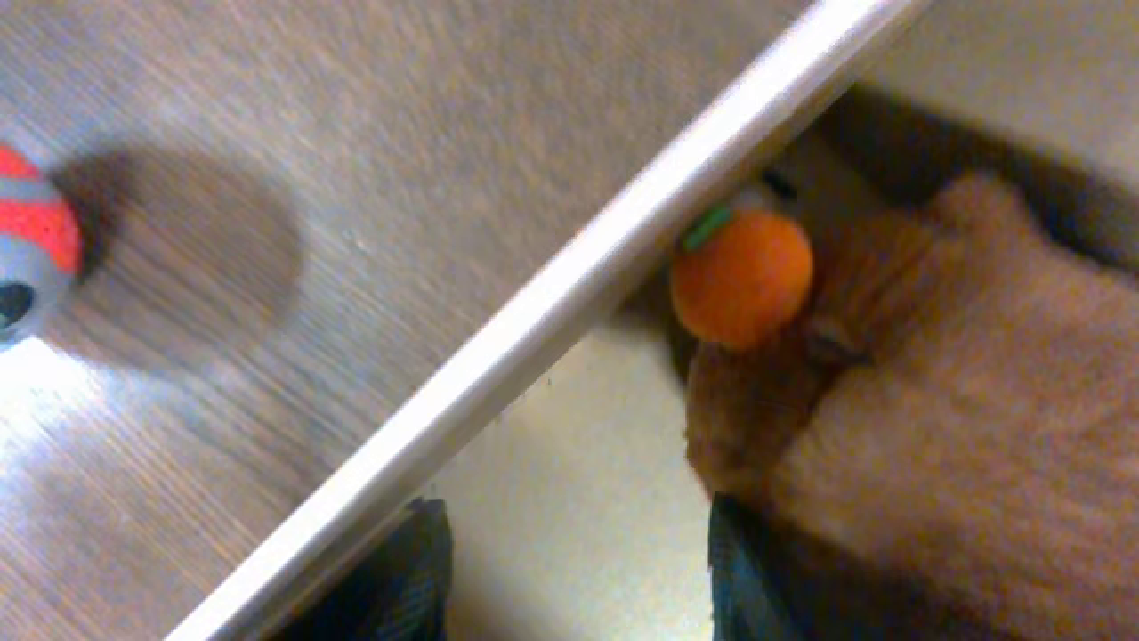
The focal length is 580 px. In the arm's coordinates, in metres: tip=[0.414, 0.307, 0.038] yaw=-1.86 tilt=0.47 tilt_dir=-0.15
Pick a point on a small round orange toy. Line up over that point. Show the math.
Small round orange toy: at (714, 292)
Going straight down, the gripper lands at: (579, 458)
Offset right in the picture ≈ 0.029 m
Offset up in the picture ≈ 0.041 m
Picture right, in the arm's axes = (cos(yaw), sin(yaw)) = (cos(-1.86), sin(-1.86)) = (-0.285, -0.958)
Picture up, in the arm's axes = (-sin(yaw), cos(yaw)) = (0.958, -0.285)
Move = offset right * picture right + offset up * picture up = 0.029 * (-0.285, -0.958) + 0.041 * (0.958, -0.285) = (0.031, -0.039) m
Goal = tip + move = (0.414, 0.307) + (0.031, -0.039) = (0.445, 0.268) m
Distance to move = sqrt(0.031^2 + (-0.039)^2) = 0.050 m
Lined up to begin with (within 0.02 m)? 0.050 >= 0.02, so no
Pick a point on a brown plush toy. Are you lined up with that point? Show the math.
Brown plush toy: at (974, 517)
Going straight down, the gripper lands at: (579, 458)
Offset right in the picture ≈ 0.063 m
Offset up in the picture ≈ 0.005 m (as if seen from straight overhead; perspective puts the point's pixel below the landing spot)
Picture right, in the arm's axes = (cos(yaw), sin(yaw)) = (cos(-1.86), sin(-1.86)) = (-0.285, -0.958)
Picture up, in the arm's axes = (-sin(yaw), cos(yaw)) = (0.958, -0.285)
Move = offset right * picture right + offset up * picture up = 0.063 * (-0.285, -0.958) + 0.005 * (0.958, -0.285) = (-0.013, -0.062) m
Goal = tip + move = (0.414, 0.307) + (-0.013, -0.062) = (0.401, 0.245) m
Distance to move = sqrt((-0.013)^2 + (-0.062)^2) = 0.063 m
Lined up (within 0.02 m)? 0.063 >= 0.02, so no
